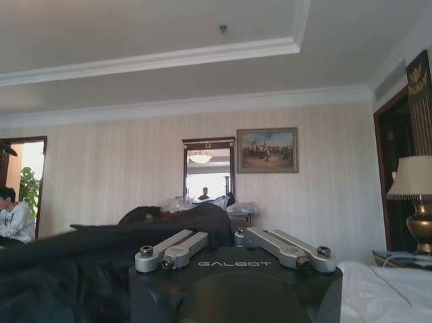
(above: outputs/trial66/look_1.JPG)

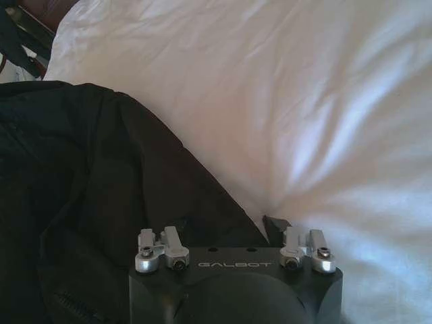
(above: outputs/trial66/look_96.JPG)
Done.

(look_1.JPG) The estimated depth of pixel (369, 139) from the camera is 3.3 m.
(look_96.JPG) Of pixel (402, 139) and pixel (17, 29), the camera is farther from pixel (17, 29).
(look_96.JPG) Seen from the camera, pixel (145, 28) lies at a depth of 0.6 m.
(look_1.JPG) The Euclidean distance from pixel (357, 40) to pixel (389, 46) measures 0.4 m.
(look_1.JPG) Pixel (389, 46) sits 2.6 m from the camera.
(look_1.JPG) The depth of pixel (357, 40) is 2.5 m.
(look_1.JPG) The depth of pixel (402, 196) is 2.0 m.
